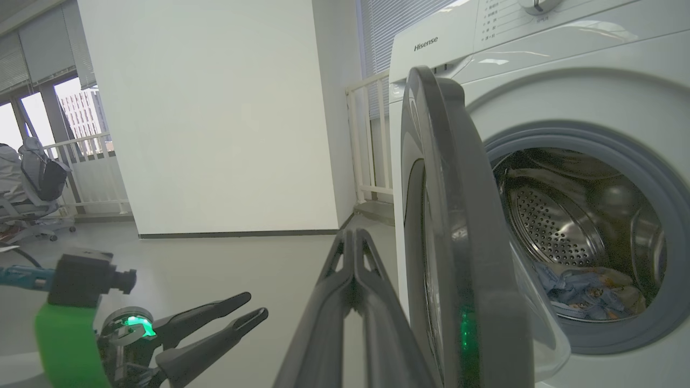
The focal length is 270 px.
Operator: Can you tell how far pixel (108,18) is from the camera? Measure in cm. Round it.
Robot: Depth: 150 cm.
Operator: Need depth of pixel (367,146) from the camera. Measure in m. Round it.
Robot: Roughly 1.79 m from the viewpoint.
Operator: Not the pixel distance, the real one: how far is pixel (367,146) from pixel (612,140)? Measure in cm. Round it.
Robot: Roughly 156 cm in a straight line.
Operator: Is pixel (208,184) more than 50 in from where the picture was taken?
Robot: Yes.
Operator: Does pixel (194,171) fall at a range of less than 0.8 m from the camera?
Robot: No.
